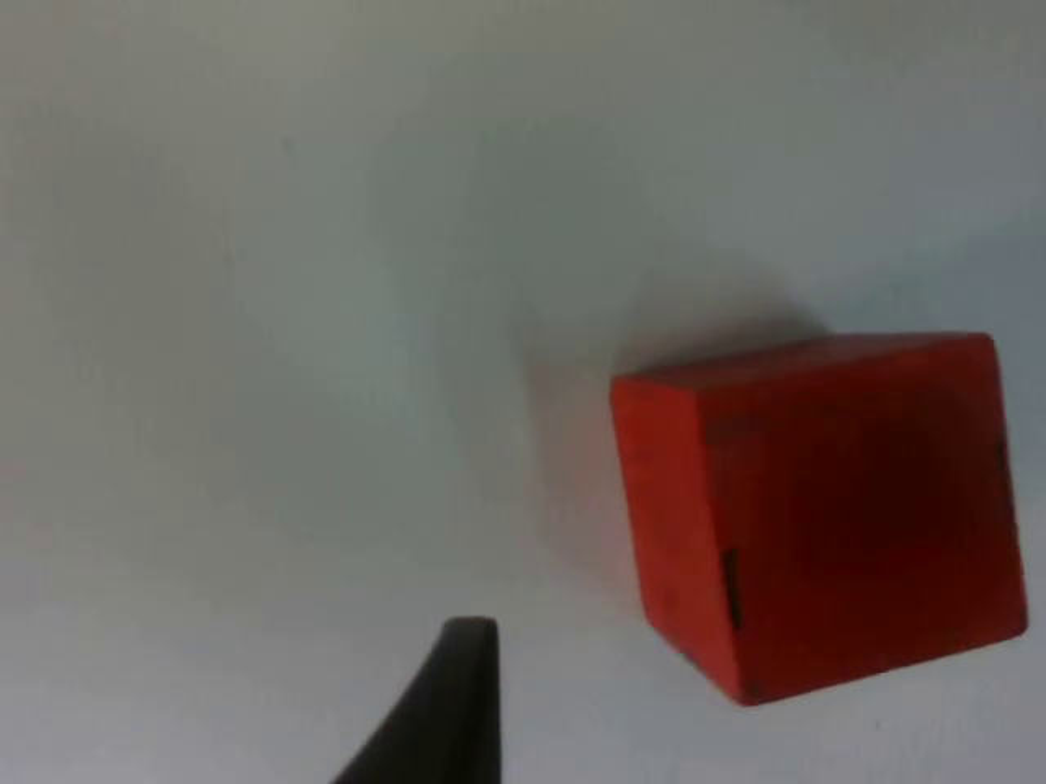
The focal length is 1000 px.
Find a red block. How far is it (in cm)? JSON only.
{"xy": [819, 485], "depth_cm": 14.9}
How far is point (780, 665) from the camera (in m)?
0.150
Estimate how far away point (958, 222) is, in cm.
20.3
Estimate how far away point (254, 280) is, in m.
0.178
